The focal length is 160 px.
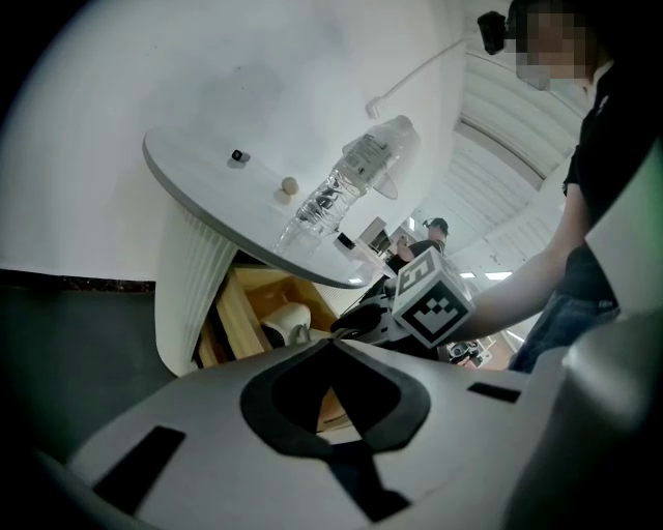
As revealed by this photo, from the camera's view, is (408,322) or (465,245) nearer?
(408,322)

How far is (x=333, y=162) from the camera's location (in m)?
0.73

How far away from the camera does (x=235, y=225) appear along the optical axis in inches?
4.04

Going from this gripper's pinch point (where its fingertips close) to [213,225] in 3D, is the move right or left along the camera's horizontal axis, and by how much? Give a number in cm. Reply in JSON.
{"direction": "left", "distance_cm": 8.8}

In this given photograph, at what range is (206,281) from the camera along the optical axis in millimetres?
211

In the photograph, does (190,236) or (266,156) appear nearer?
(190,236)

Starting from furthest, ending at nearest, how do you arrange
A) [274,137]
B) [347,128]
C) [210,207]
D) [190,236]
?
[347,128]
[274,137]
[190,236]
[210,207]

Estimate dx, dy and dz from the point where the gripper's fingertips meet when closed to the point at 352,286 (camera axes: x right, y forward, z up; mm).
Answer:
(20, 82, 27)

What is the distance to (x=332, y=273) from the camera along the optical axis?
0.17m

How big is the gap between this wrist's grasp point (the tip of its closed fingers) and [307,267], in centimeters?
6.3

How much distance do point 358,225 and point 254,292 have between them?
1233 mm

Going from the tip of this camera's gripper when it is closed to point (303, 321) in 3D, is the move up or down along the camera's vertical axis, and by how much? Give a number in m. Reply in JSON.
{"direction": "down", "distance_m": 0.046}

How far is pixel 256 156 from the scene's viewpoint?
48.8 cm

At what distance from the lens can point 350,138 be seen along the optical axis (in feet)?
2.19

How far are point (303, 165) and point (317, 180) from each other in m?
0.14

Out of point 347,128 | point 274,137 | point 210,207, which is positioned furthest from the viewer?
point 347,128

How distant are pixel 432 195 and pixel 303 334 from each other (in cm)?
402.3

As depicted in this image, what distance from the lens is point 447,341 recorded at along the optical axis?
150 millimetres

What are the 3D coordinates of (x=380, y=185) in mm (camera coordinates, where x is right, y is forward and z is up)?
(172, 483, 269)

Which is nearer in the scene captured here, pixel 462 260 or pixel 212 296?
pixel 212 296

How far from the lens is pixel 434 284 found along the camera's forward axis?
127mm

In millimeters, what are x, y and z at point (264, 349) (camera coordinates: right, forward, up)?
(-88, 186, -114)

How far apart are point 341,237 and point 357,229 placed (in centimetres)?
115.0

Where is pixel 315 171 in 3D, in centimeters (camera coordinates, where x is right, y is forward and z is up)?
(-7.2, 71.1, 46.9)

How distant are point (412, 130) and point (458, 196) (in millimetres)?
3125

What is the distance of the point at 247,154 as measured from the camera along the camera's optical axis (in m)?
0.31

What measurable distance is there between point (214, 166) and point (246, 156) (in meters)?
0.19
